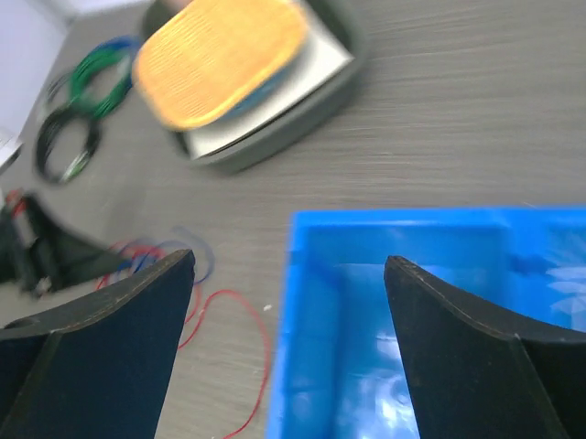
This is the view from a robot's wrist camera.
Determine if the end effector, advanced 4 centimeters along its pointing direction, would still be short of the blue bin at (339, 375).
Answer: no
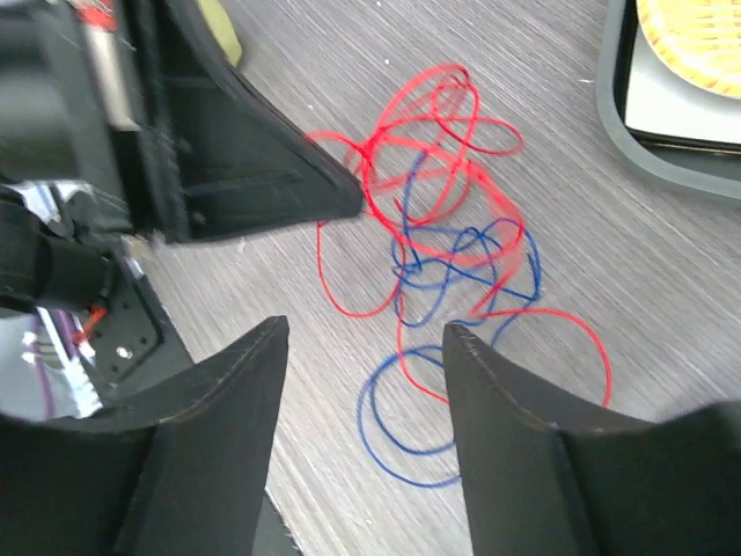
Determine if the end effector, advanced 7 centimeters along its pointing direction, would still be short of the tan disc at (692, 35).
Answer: yes
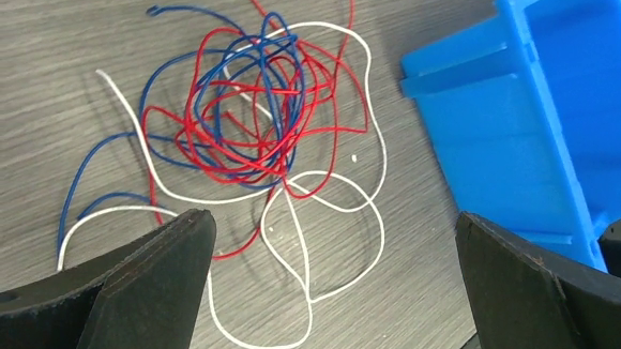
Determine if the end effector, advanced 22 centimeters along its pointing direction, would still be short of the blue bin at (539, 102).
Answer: no
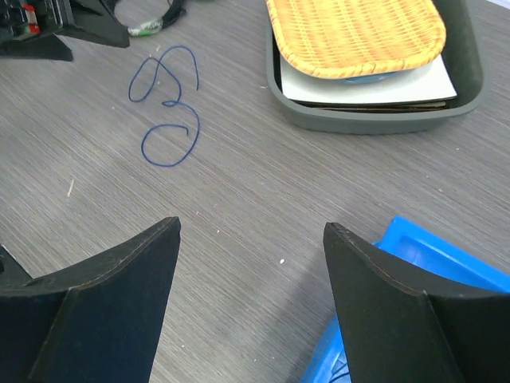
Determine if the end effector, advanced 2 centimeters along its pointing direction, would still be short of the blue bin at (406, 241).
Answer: yes
